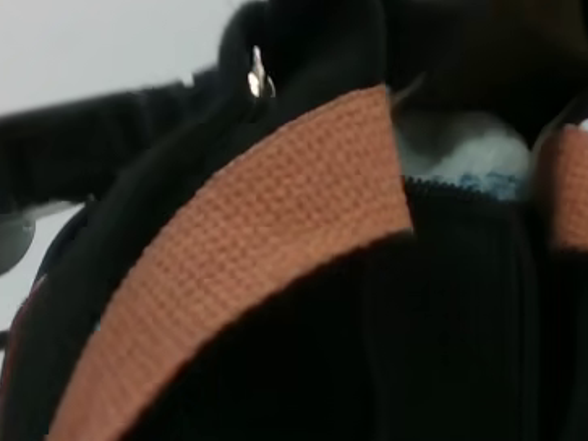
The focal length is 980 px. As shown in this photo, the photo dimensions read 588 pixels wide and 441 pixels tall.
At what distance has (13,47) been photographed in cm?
74.6

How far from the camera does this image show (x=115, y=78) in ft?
2.544

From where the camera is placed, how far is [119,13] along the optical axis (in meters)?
0.774

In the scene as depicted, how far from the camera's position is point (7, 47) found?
0.745 m

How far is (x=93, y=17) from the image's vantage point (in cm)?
76.7
